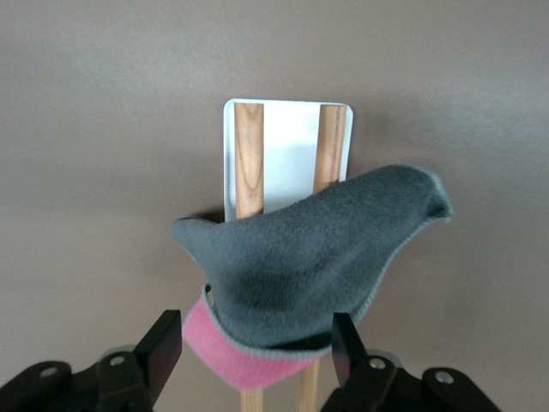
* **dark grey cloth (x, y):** column 312, row 257
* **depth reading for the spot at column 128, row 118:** 28.4 cm
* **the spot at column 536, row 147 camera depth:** 28.1 cm
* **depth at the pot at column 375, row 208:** not in this picture
